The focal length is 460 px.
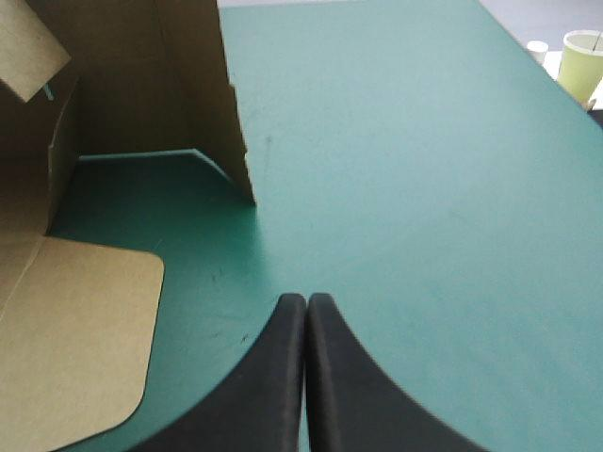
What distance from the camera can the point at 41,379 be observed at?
27.6 cm

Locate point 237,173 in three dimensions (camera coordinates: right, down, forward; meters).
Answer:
(-0.050, -0.024, 0.375)

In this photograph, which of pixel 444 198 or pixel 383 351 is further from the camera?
pixel 444 198

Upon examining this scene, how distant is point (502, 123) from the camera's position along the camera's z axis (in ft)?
1.487

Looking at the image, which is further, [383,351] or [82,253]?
[82,253]

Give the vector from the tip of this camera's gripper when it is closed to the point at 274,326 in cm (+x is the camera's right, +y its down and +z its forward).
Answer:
(-0.7, -0.6, -2.4)

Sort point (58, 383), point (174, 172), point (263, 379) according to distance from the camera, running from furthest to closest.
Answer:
point (174, 172), point (58, 383), point (263, 379)

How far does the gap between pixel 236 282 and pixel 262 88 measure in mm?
266

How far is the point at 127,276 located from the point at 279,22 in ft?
1.479

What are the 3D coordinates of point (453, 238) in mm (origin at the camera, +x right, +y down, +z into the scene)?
(114, 26, 347)

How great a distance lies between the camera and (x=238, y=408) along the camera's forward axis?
0.229ft

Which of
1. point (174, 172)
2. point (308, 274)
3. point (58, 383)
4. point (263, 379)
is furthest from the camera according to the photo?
point (174, 172)

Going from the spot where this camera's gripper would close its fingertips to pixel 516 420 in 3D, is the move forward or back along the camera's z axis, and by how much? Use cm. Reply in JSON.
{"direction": "forward", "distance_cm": 13.0}

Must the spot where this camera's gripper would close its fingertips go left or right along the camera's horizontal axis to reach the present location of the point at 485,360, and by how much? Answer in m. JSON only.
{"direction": "right", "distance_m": 0.108}

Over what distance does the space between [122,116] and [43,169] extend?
93 mm

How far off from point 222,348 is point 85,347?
0.085 meters

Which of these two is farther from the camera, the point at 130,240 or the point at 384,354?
the point at 130,240

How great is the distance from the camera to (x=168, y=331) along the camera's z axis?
0.297 m

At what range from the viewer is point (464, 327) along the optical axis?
293mm

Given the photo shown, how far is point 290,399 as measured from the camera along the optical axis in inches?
2.89

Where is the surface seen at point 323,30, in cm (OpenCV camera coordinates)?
(3.1, -23.2, 62.5)

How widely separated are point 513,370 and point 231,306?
175mm

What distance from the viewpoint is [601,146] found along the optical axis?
423 mm

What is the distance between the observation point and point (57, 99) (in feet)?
1.254

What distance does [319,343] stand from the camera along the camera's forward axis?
9.2 cm

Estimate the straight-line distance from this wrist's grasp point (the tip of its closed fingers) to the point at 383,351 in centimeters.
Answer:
17.7

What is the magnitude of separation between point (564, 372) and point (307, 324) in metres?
0.238
